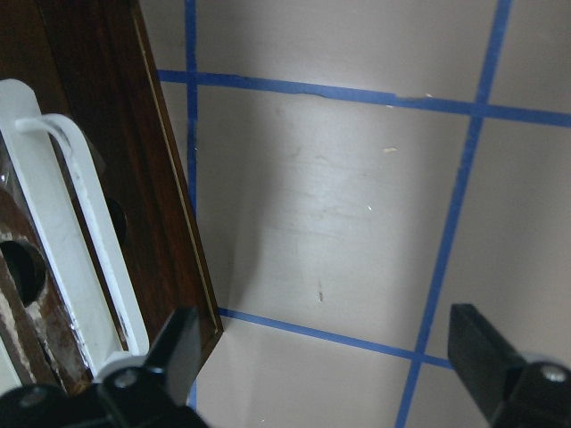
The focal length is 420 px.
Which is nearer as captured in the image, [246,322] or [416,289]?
[416,289]

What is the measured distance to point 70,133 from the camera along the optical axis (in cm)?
22.2

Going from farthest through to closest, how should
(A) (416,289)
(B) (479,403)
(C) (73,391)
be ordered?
(A) (416,289) → (C) (73,391) → (B) (479,403)

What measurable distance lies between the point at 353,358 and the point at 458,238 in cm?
16.4

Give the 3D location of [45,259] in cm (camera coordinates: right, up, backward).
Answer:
(-14.2, -2.7, -24.0)

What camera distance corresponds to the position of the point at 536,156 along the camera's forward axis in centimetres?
31.8

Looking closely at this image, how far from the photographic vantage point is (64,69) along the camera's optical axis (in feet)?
0.869

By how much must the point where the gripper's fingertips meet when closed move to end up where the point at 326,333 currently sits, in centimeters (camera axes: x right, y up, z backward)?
(2.3, -8.4, -26.2)

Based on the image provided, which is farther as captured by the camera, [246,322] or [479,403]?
[246,322]

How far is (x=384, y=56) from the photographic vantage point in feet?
1.046

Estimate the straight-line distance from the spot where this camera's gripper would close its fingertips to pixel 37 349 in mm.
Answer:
173

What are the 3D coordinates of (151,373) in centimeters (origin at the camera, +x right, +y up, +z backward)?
(-3.6, -4.1, -10.6)

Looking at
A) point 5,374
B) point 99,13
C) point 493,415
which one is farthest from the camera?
point 99,13

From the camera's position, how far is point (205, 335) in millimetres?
415

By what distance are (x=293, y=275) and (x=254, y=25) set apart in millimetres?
226

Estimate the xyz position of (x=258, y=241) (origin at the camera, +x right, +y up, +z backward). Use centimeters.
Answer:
(-3.3, -2.7, -40.2)

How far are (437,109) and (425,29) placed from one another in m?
0.059

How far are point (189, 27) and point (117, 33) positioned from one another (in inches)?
2.29

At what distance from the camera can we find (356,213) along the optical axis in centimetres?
36.9

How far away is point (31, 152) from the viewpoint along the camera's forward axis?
0.229 meters

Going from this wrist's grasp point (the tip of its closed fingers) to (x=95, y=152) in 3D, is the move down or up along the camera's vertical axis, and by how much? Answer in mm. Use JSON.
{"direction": "up", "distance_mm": 78}

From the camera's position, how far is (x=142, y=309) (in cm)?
32.3

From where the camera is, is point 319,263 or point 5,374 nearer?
point 5,374

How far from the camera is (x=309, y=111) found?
1.139 ft

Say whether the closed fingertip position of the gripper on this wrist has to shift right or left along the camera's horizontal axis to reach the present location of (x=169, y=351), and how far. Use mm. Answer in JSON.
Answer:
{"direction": "left", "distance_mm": 44}

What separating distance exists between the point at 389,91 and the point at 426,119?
36 mm
